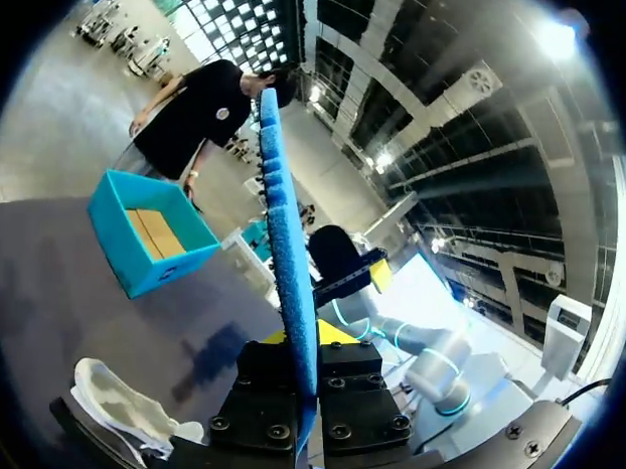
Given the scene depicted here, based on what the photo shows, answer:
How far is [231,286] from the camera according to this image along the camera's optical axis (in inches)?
33.14

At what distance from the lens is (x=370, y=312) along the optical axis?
1.480 ft

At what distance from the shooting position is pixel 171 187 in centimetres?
64.6

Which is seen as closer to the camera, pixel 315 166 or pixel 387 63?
pixel 387 63

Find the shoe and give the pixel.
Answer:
[125, 414]

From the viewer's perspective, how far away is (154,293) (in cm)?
43.1

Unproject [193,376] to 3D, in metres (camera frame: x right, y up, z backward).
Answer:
(-0.277, -0.328, -0.353)

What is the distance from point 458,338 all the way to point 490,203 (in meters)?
5.520

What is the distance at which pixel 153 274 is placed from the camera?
1.213ft

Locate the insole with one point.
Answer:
[287, 236]

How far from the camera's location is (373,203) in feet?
24.241

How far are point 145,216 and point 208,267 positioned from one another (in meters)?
0.328

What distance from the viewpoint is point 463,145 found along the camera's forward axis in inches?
149.89

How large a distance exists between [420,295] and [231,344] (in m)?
1.831

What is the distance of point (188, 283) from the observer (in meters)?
0.599

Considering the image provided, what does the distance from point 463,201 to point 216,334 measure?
6.332 meters

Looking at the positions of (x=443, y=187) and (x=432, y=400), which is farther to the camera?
(x=443, y=187)

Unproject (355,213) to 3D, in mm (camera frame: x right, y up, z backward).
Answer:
(1499, 727, -7358)
